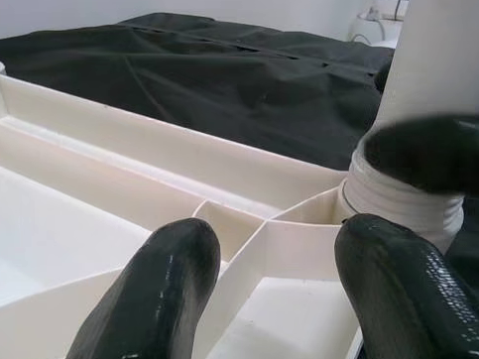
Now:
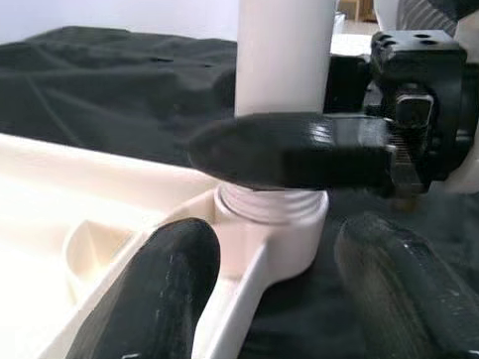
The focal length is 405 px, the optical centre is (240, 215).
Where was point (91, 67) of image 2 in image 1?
[181, 52]
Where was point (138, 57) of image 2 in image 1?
[225, 45]
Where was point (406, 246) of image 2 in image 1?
on the gripper
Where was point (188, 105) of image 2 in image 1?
[276, 95]
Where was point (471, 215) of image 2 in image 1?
out of view
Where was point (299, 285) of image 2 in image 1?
hidden
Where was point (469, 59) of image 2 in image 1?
out of view
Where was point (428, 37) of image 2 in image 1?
out of view
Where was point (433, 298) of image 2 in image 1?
on the gripper
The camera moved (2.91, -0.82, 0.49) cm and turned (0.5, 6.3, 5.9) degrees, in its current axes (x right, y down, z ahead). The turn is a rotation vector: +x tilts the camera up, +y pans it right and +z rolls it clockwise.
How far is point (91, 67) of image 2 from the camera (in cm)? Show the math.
In image 1: (181, 52)
Lens distortion: small
Without the rotation = (181, 52) rotated by (-0.5, -6.3, -5.9) degrees = (118, 61)
Disparity in x = 118 - 91 = 27 px
Pixels from centre = 118 - 240 = -122 px
Depth = (focal length * move right - pixels from centre * move ahead) / disparity = (405 * 2.91 - (-122) * 0.49) / 27 = (1178.55 - (-59.78)) / 27 = 1238.33 / 27 = 45.9 cm
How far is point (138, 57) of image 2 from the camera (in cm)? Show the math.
In image 1: (225, 45)
Lens distortion: small
Without the rotation = (225, 45) rotated by (-0.5, -6.3, -5.9) degrees = (163, 52)
Disparity in x = 163 - 138 = 25 px
Pixels from centre = 163 - 240 = -77 px
Depth = (focal length * move right - pixels from centre * move ahead) / disparity = (405 * 2.91 - (-77) * 0.49) / 25 = (1178.55 - (-37.73)) / 25 = 1216.28 / 25 = 48.7 cm
